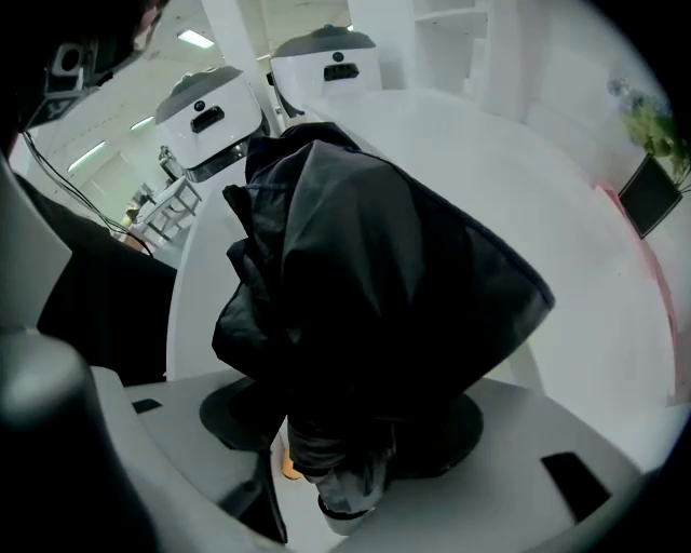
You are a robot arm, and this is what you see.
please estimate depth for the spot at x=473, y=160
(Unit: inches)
Roughly 4.9 inches.
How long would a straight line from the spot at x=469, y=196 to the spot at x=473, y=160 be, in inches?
The distance is about 3.1 inches.
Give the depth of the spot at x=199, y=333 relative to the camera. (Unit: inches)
4.7 inches.
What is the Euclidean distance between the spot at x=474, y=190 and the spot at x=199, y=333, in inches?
About 10.6 inches, straight-line.
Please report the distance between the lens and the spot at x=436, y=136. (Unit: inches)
Roughly 6.3 inches.
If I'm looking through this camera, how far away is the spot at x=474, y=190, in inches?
About 4.0 inches.
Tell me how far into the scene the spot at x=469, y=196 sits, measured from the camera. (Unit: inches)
Maybe 3.9 inches.
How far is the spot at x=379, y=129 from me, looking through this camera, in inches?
Depth: 7.3 inches.
